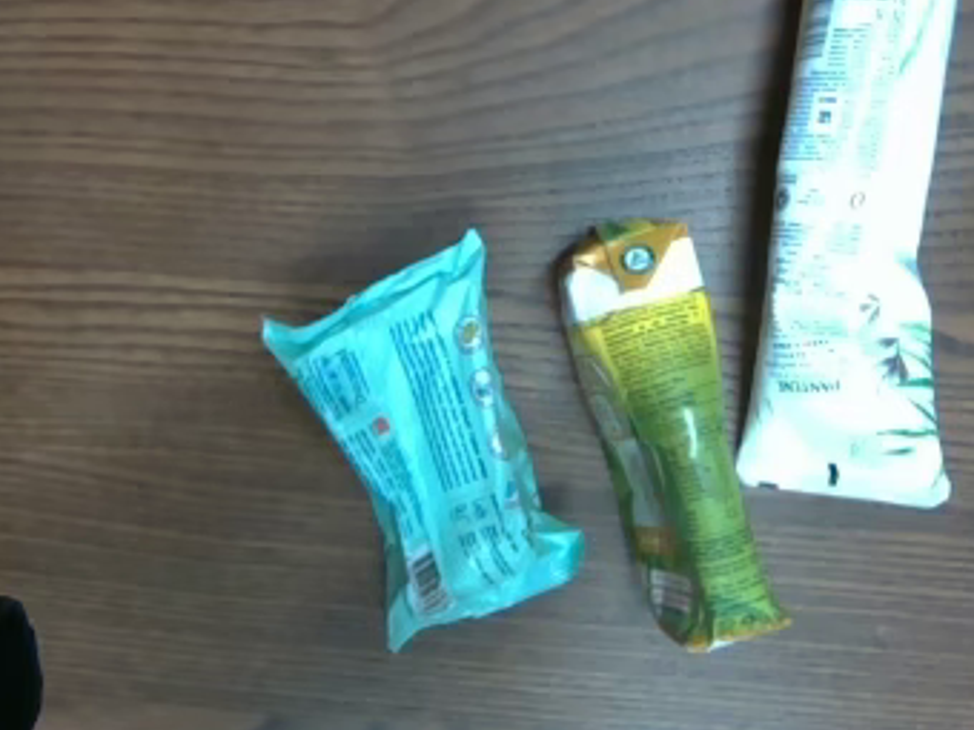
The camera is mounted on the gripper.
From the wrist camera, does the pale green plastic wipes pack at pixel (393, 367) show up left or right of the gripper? left
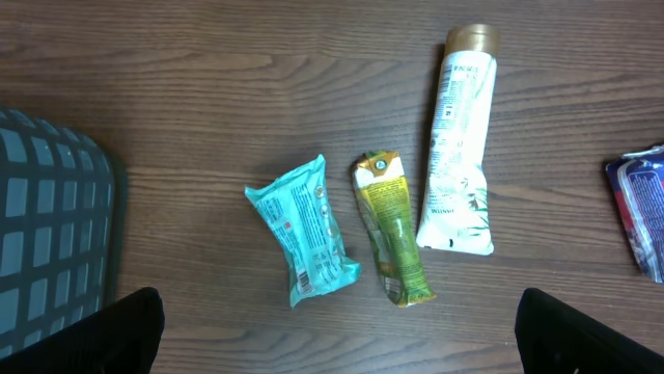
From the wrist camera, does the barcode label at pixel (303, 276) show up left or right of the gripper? left
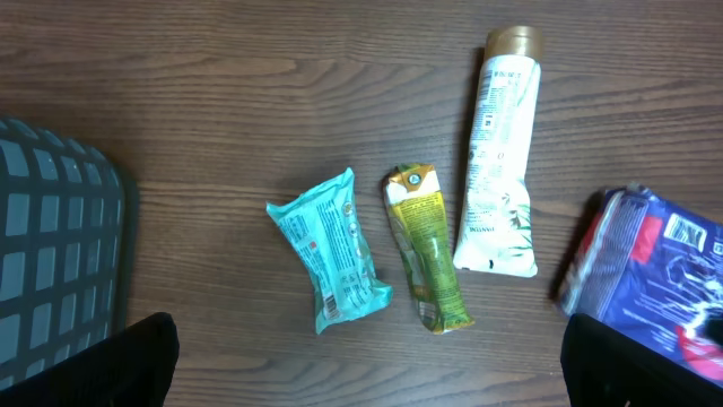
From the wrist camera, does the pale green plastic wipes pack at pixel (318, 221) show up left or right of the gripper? left
